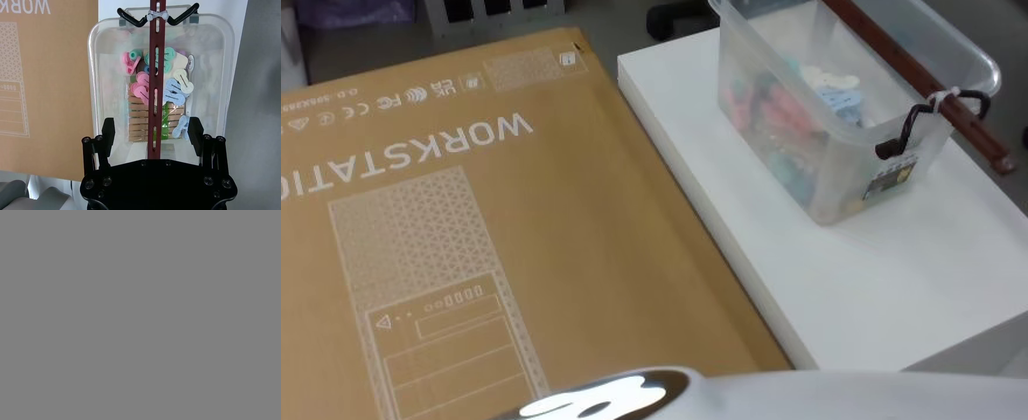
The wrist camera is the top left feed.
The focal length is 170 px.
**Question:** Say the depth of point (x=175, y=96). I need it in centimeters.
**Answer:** around 34.8 centimeters

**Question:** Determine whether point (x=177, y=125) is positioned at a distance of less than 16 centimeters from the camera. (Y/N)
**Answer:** N

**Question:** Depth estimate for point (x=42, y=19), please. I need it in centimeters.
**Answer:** around 42.8 centimeters

